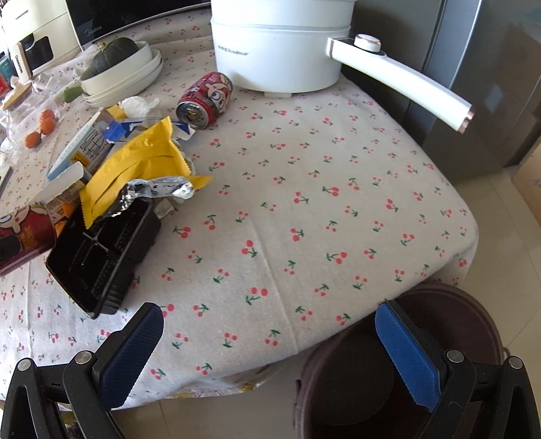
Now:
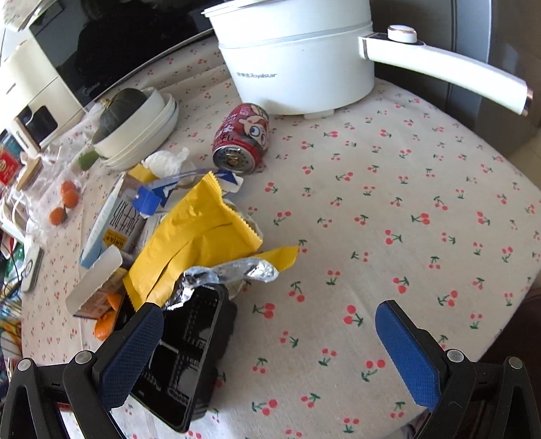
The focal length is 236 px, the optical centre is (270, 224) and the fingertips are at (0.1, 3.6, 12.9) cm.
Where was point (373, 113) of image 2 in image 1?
[325, 104]
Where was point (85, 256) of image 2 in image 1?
[53, 170]
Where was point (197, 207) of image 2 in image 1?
[150, 139]
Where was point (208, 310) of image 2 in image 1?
[137, 221]
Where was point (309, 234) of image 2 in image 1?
[233, 182]
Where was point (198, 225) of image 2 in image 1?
[147, 152]
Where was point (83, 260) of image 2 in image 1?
[51, 172]
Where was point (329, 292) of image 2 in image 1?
[235, 227]
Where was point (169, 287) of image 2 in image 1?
[114, 194]
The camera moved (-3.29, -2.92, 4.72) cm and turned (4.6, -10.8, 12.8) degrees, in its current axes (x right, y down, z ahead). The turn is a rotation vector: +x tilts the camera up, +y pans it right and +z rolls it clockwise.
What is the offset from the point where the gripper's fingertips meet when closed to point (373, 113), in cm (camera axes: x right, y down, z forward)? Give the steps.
In image 1: (325, 104)
Lens distortion: too large to triangulate
Depth by eye ≈ 25.2 cm
Right of the camera ≈ 13.0 cm
Down from the camera ≈ -13.8 cm
Offset = (right, down, depth) - fingertips = (13.0, -13.8, 25.2) - (0.1, 3.6, 12.9) = (12.9, -17.4, 12.3) cm
Between the fingers? no
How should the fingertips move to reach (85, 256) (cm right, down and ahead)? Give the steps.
In image 1: (53, 170)
Lens distortion: too large to triangulate
Depth by eye ≈ 20.7 cm
Right of the camera ≈ -21.1 cm
Down from the camera ≈ 3.7 cm
Offset = (right, down, depth) - fingertips = (-21.1, 3.7, 20.7) - (0.1, 3.6, 12.9) = (-21.2, 0.1, 7.8) cm
Between the fingers? no
